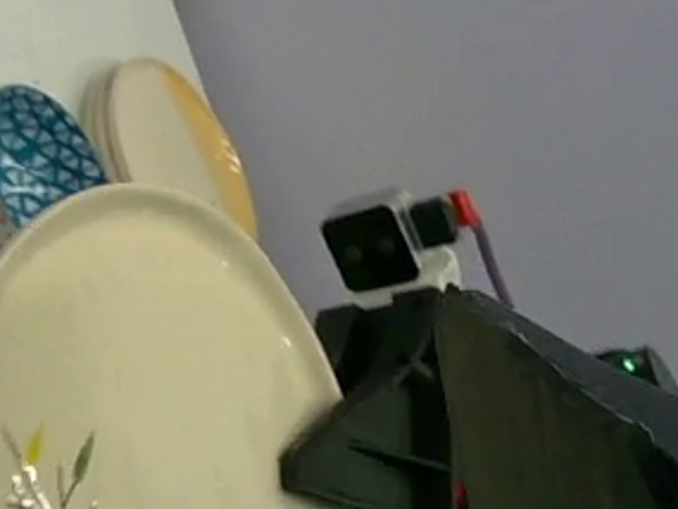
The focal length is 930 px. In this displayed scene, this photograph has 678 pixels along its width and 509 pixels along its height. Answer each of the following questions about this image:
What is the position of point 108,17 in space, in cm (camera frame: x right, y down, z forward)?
(-20.6, -21.2, 80.2)

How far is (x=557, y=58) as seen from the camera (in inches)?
34.59

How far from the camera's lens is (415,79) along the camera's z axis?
3.027 ft

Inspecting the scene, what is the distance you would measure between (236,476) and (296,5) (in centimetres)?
72.8

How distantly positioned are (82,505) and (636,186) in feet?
2.29

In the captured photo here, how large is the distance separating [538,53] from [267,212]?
1.010 ft

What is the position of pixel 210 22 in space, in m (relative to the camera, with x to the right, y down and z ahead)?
(-0.140, -0.253, 0.992)

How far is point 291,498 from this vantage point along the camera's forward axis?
33.0cm

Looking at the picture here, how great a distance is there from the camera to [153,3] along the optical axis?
0.90m

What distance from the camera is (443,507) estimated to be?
0.37 metres

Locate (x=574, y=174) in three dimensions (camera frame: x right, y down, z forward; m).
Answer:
(0.211, -0.073, 0.875)

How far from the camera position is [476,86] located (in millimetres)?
903

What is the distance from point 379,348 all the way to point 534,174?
1.734 feet

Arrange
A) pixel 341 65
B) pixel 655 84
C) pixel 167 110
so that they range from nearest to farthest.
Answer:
pixel 167 110 → pixel 655 84 → pixel 341 65

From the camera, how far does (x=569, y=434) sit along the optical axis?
10.2 cm

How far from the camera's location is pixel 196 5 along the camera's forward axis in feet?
3.28

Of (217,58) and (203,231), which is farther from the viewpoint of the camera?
(217,58)

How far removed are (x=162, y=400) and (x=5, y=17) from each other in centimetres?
46.4

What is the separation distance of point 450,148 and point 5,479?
722 millimetres

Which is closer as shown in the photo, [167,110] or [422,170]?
[167,110]

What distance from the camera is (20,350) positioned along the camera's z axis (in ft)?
0.82

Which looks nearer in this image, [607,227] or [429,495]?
[429,495]

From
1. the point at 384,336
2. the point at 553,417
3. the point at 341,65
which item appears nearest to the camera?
the point at 553,417
